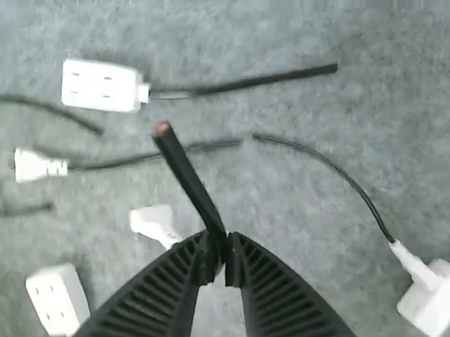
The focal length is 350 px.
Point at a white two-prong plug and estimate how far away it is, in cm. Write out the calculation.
Position in the image: (444, 285)
Endpoints: (416, 326), (433, 261)
Size in the image = sqrt((433 - 416)**2 + (326 - 261)**2) = 67 px
Physical size ~ 4.4 cm
Depth = focal length * physical size / size in the image = 350 * 4.4 / 67 = 23.0 cm
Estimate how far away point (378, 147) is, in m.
0.248
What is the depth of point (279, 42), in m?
0.251
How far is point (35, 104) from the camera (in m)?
0.273
